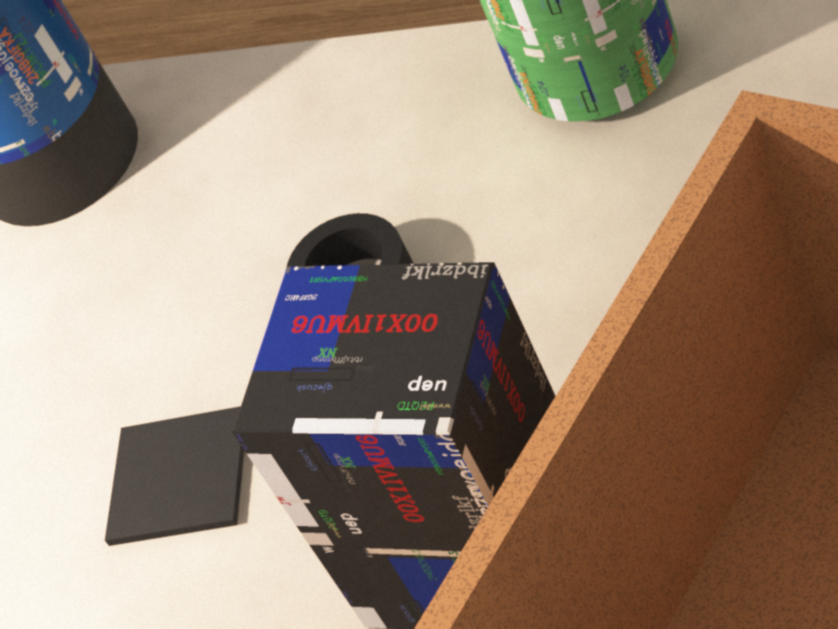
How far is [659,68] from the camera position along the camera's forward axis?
786 millimetres

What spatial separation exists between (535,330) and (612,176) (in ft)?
0.250

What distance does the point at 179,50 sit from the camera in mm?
2175

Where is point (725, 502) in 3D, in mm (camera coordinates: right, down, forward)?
(101, 62, 659)

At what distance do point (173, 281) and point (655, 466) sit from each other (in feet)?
0.912

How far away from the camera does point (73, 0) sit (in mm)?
2292

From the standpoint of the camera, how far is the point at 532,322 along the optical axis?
2.444 feet

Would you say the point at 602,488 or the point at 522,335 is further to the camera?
the point at 522,335

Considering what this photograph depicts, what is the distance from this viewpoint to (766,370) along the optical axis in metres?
0.660

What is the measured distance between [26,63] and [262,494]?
0.681ft

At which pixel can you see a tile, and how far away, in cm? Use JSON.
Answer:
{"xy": [175, 478], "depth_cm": 74.8}

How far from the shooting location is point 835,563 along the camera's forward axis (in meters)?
0.639

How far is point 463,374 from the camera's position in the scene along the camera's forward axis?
1.910 feet

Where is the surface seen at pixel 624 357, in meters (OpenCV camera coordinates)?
(0.059, 0.012, 0.575)

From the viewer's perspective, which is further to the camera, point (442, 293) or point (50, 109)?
point (50, 109)

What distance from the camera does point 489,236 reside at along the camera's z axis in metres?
0.778

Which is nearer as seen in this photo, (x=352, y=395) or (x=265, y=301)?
(x=352, y=395)

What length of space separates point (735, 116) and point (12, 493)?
12.94 inches
